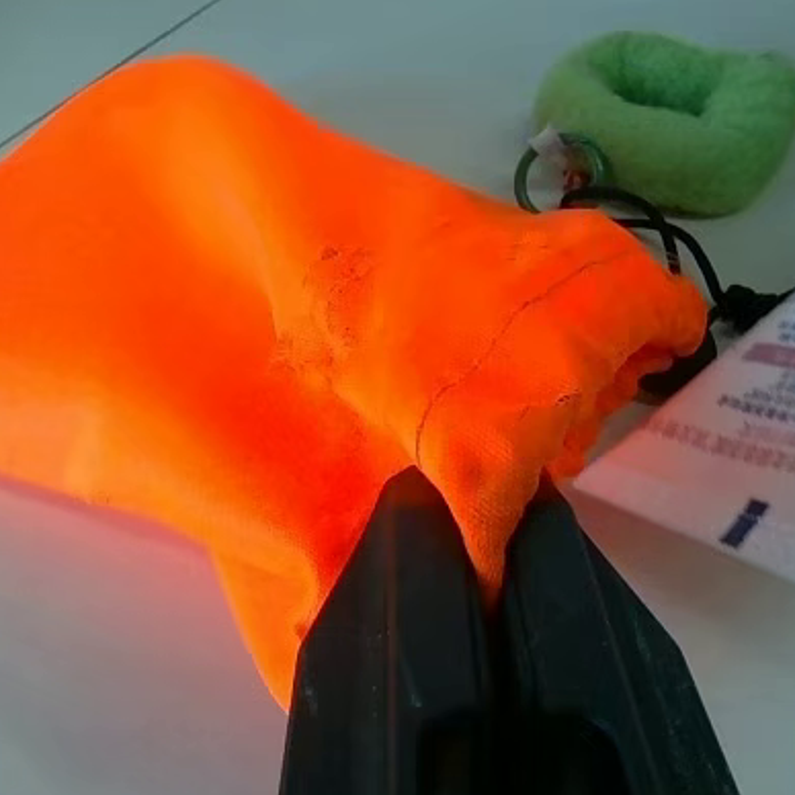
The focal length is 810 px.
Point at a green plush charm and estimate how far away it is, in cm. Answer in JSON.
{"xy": [691, 121], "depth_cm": 20.4}
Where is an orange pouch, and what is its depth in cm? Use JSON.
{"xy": [308, 271], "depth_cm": 12.6}
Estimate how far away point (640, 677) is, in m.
0.063
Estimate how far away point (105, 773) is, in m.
0.138
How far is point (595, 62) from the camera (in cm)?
22.7
